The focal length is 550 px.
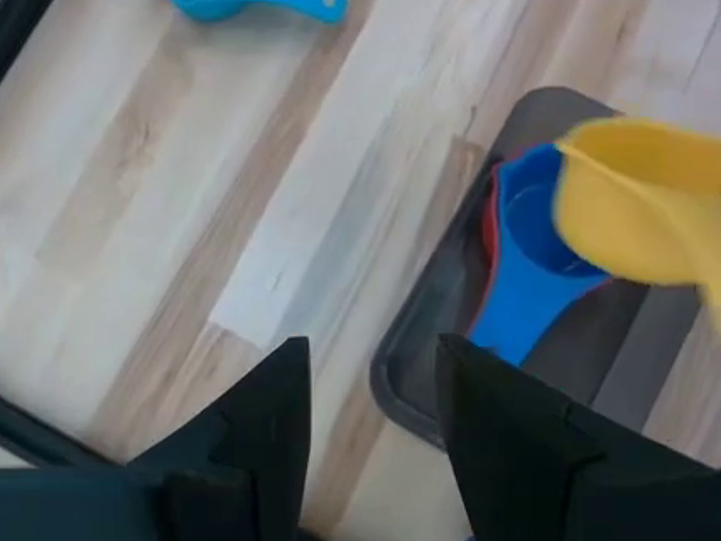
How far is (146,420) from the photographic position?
1.117ft

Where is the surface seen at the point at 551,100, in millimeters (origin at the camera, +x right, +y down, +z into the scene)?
(103, -93, 304)

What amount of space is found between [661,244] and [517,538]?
0.161m

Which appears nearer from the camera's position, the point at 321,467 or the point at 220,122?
the point at 321,467

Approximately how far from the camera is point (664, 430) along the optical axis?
34.3cm

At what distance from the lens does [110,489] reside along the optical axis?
1.34 inches

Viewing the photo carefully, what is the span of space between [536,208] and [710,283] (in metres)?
0.150

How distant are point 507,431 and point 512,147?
266mm

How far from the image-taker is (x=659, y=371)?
0.350 metres

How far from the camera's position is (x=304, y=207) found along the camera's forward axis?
0.368 meters

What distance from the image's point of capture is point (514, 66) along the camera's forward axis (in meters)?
0.388

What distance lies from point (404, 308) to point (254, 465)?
0.299m

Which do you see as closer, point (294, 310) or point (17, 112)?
point (294, 310)

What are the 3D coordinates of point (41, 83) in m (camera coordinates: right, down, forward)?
(-0.235, -0.138, 0.383)

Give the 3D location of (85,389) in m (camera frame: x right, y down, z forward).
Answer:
(-0.179, 0.078, 0.343)

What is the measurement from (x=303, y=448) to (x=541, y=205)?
25.9 centimetres

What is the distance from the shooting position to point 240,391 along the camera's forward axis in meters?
0.078

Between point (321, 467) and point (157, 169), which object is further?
point (157, 169)

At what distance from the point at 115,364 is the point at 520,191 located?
273 mm

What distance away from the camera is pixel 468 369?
8.9 cm

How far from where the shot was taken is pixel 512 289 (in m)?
0.298
